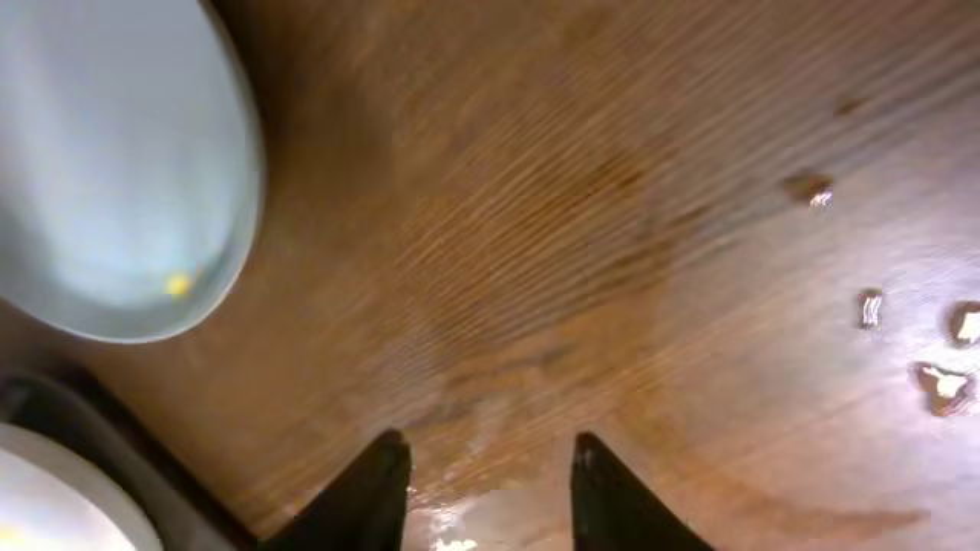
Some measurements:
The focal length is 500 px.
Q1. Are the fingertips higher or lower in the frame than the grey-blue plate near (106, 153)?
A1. Lower.

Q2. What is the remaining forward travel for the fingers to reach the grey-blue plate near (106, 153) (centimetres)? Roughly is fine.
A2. Roughly 15 centimetres.

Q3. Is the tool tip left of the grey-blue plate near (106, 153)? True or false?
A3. False.

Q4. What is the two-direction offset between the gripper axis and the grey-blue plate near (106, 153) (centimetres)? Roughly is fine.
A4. Left by 17 centimetres and up by 3 centimetres.

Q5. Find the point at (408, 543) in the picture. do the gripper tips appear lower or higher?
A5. Higher.

